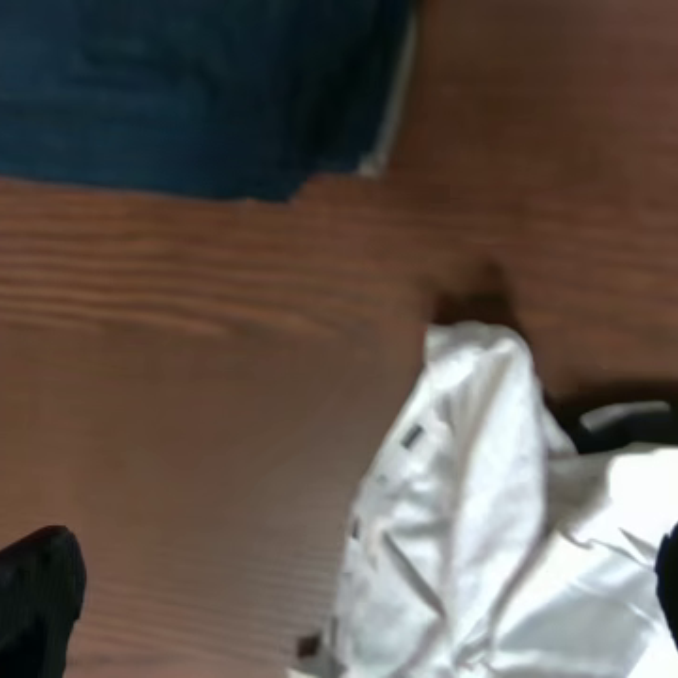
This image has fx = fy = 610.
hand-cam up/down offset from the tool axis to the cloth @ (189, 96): 4.8 cm up.
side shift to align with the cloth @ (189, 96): 8.8 cm to the left.
